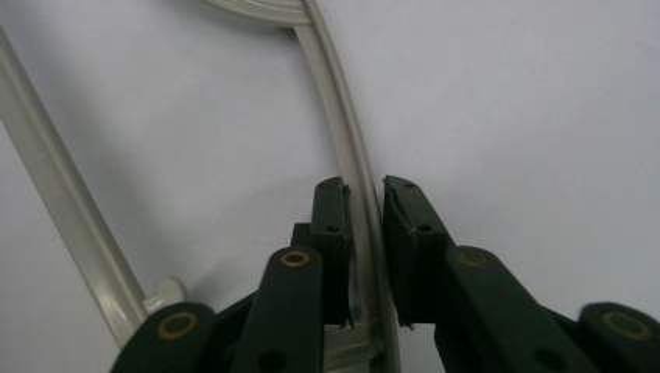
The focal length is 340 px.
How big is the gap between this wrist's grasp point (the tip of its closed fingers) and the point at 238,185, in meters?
0.041

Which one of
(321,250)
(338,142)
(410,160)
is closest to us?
(321,250)

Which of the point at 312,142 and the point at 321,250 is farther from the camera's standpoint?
the point at 312,142

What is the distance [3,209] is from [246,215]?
0.081 m

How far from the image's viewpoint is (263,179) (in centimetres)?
10.3

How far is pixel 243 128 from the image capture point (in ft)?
0.379

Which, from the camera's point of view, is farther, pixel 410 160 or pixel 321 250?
pixel 410 160

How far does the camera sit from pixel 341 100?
0.095 m

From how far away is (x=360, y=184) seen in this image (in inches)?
3.72

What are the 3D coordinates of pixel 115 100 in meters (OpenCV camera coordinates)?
(-0.076, -0.030, 0.118)

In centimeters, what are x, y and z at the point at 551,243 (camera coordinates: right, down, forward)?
(7.3, 1.9, 11.1)

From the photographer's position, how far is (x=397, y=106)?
117 mm

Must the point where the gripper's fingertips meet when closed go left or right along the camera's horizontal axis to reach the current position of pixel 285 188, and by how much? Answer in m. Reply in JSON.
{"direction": "left", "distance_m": 0.023}

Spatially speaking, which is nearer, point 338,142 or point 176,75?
point 338,142

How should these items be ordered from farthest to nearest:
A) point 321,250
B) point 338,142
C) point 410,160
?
point 410,160, point 338,142, point 321,250

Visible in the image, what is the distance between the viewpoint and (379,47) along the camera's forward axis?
0.119 metres

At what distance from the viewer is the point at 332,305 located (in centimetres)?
7.5

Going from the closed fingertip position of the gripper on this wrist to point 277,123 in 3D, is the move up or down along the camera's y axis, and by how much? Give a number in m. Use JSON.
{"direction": "up", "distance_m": 0.027}

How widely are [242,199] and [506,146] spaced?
9.2 cm

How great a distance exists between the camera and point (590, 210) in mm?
112

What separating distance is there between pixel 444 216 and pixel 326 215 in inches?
2.01

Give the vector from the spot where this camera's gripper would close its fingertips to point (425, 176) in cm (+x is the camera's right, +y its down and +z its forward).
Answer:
(2.3, -1.1, 0.0)

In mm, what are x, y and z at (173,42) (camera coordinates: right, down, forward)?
(-56, -52, 120)

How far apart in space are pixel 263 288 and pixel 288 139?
0.050 metres

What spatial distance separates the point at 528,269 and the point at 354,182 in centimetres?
6.7

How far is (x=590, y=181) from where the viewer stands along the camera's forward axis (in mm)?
114

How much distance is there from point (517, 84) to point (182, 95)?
118 millimetres
